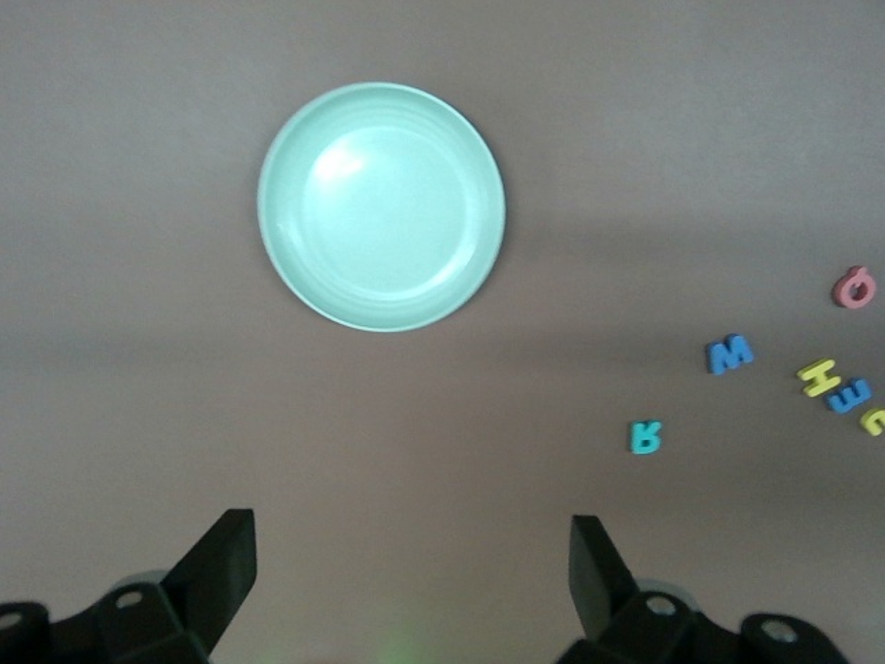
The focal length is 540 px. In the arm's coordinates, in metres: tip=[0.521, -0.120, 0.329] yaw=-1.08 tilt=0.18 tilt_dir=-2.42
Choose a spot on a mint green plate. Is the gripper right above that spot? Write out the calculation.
Mint green plate: pixel (382, 190)
Going straight down, the gripper lands at: (419, 314)
Gap right in the picture ≈ -0.029 m
Gap up in the picture ≈ 0.106 m
Picture right, in the arm's axes = (cos(yaw), sin(yaw)) = (cos(-1.08), sin(-1.08)) = (0.471, -0.882)
Picture up, in the arm's axes = (-sin(yaw), cos(yaw)) = (0.882, 0.471)
Move = gap right · picture right + gap up · picture up = -0.029 · (0.471, -0.882) + 0.106 · (0.882, 0.471) = (0.080, 0.076) m
Target = tip + move = (0.521, -0.120) + (0.080, 0.076) = (0.601, -0.044) m
Length of the move = √(0.080² + 0.076²) = 0.110 m
Lined up (within 0.02 m)? 0.110 ≥ 0.02, so no
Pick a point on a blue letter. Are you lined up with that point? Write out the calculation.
Blue letter: pixel (729, 353)
Going straight down, the gripper lands at: (419, 314)
Gap right in the picture ≈ 0.294 m
Gap up in the picture ≈ -0.050 m
Picture right, in the arm's axes = (cos(yaw), sin(yaw)) = (cos(-1.08), sin(-1.08)) = (0.471, -0.882)
Picture up, in the arm's axes = (-sin(yaw), cos(yaw)) = (0.882, 0.471)
Move = gap right · picture right + gap up · picture up = 0.294 · (0.471, -0.882) + (-0.050) · (0.882, 0.471) = (0.094, -0.283) m
Target = tip + move = (0.521, -0.120) + (0.094, -0.283) = (0.615, -0.403) m
Length of the move = √(0.094² + (-0.283)²) = 0.298 m
Lined up (within 0.02 m)? 0.298 ≥ 0.02, so no
